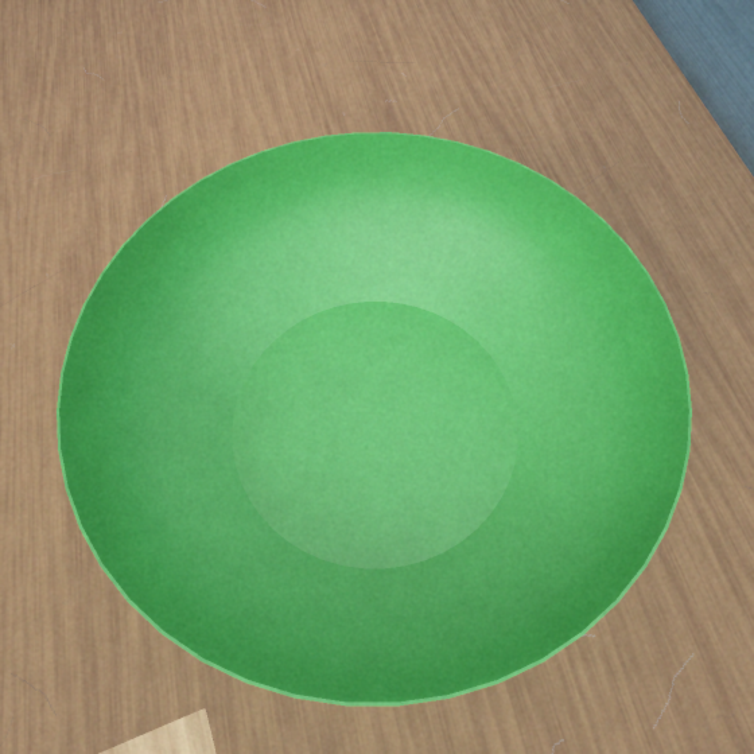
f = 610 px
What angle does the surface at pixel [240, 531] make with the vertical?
60 deg
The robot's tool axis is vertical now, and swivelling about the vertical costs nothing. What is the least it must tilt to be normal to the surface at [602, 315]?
59 deg
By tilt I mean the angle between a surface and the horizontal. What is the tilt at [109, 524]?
74 deg
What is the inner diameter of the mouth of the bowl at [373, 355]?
248 mm
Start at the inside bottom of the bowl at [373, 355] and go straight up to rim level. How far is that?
71 mm
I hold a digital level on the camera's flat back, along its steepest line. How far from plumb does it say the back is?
64 deg
